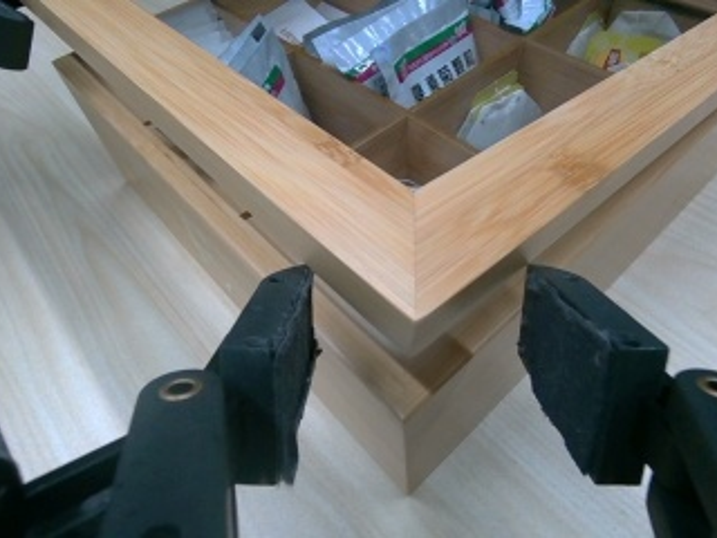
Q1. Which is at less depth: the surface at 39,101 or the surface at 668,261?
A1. the surface at 668,261

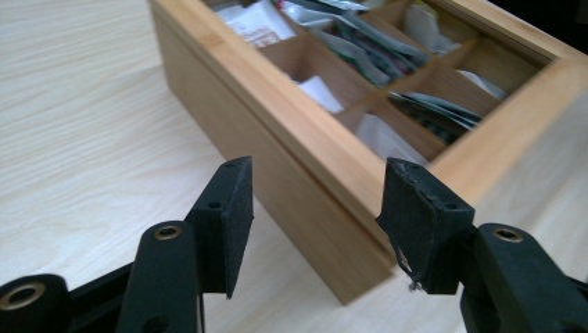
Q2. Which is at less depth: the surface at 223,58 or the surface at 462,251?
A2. the surface at 462,251

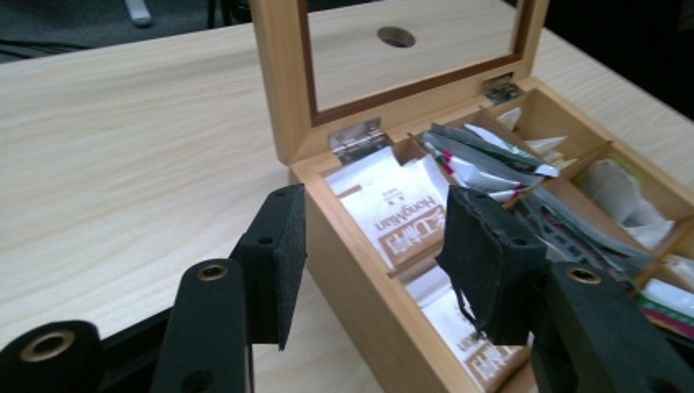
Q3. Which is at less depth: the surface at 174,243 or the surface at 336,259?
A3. the surface at 336,259

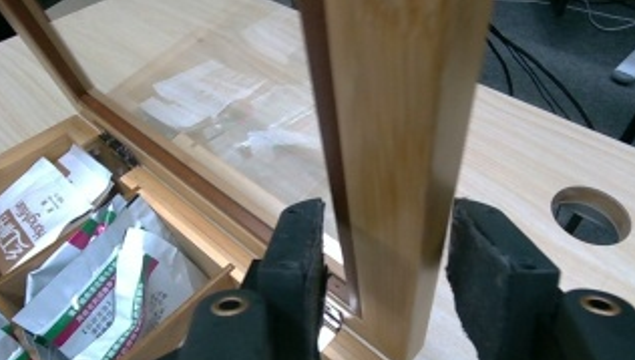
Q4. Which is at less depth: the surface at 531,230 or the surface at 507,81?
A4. the surface at 531,230

